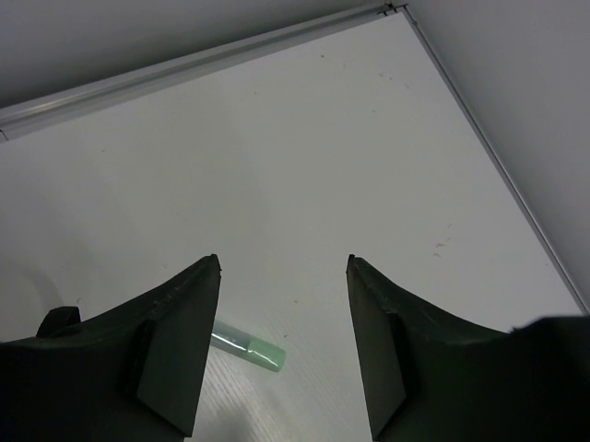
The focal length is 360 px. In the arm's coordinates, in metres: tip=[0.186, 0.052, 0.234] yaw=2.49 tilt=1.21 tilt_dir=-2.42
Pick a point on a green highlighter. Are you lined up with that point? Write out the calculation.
Green highlighter: pixel (230, 340)
Spot straight below the gripper: (179, 302)
Gap right in the picture ≈ 0.051 m
Gap up in the picture ≈ -0.036 m
Picture right, in the arm's axes = (cos(yaw), sin(yaw)) = (cos(2.49), sin(2.49)) = (-0.795, 0.606)
Picture up, in the arm's axes = (-sin(yaw), cos(yaw)) = (-0.606, -0.795)
Move = gap right × picture right + gap up × picture up = 0.051 × (-0.795, 0.606) + (-0.036) × (-0.606, -0.795) = (-0.019, 0.060) m
New position = tip + move = (0.186, 0.052) + (-0.019, 0.060) = (0.167, 0.112) m
Distance to move = √((-0.019)² + 0.060²) = 0.063 m
Lined up (within 0.02 m)? 0.063 ≥ 0.02, so no
